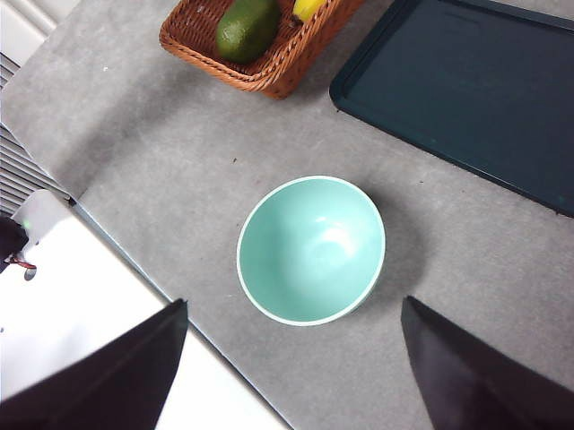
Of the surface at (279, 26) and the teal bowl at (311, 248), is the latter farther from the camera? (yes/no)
No
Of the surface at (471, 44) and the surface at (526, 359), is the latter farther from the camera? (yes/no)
No
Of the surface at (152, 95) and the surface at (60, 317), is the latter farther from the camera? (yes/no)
No
